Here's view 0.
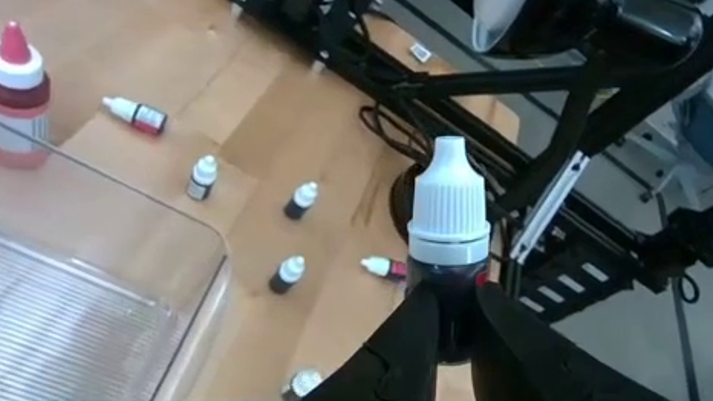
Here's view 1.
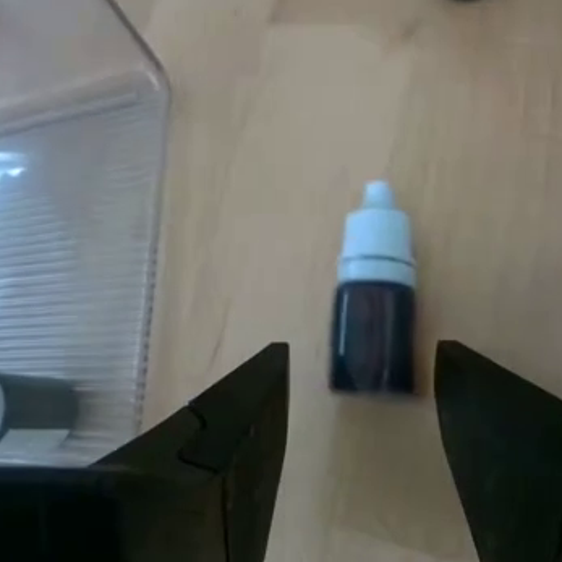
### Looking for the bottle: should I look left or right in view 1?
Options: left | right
right

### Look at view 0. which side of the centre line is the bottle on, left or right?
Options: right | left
left

